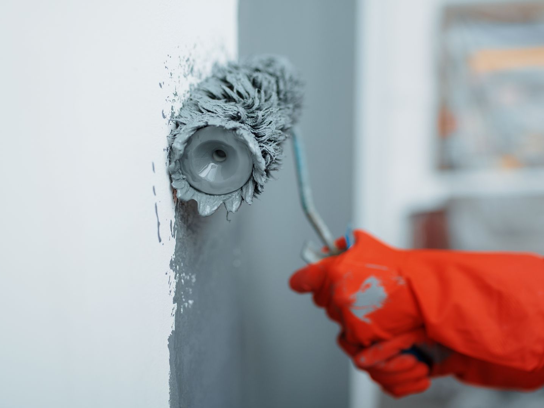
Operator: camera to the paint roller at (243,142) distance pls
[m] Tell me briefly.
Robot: In camera coordinates, the paint roller at (243,142) has a depth of 0.346 metres.
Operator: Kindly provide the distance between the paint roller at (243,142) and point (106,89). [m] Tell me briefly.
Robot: The distance of the paint roller at (243,142) from point (106,89) is about 0.096 metres.
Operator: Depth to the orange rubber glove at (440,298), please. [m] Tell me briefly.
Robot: The camera sees the orange rubber glove at (440,298) at a depth of 0.488 metres.
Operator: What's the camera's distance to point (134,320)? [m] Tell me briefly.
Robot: The distance from the camera to point (134,320) is 0.326 metres.
